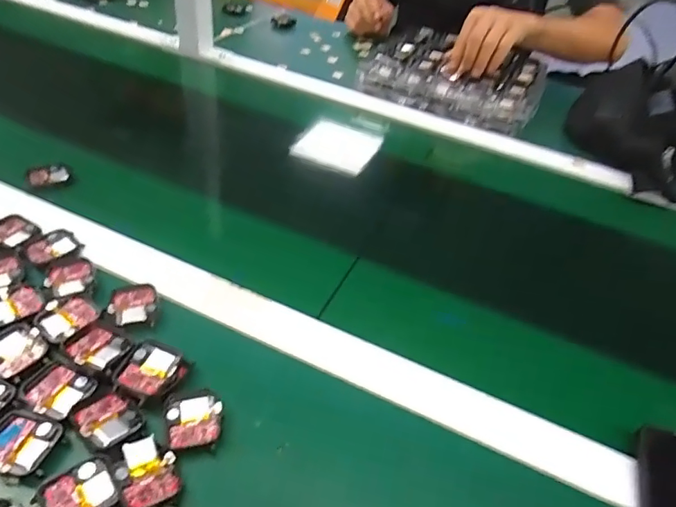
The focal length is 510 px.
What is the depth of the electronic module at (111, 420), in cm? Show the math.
Opposite edges: (79, 436), (136, 404)
Real size ≈ 4.4 cm
Size in pixels = √((136 - 79)² + (436 - 404)²) = 65 px
Depth = focal length · real size / size in pixels = 510 · 4.4 / 65 = 34.5 cm
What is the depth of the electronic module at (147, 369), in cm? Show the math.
Opposite edges: (172, 347), (130, 396)
Real size ≈ 4.6 cm
Size in pixels = √((172 - 130)² + (396 - 347)²) = 65 px
Depth = focal length · real size / size in pixels = 510 · 4.6 / 65 = 36.1 cm
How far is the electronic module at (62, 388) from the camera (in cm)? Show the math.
Opposite edges: (32, 411), (78, 369)
Real size ≈ 4.3 cm
Size in pixels = √((78 - 32)² + (411 - 369)²) = 62 px
Depth = focal length · real size / size in pixels = 510 · 4.3 / 62 = 35.4 cm
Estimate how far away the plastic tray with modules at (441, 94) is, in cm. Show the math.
Opposite edges: (353, 45), (542, 95)
Real size ≈ 32.3 cm
Size in pixels = √((542 - 353)² + (95 - 45)²) = 196 px
Depth = focal length · real size / size in pixels = 510 · 32.3 / 196 = 84.0 cm
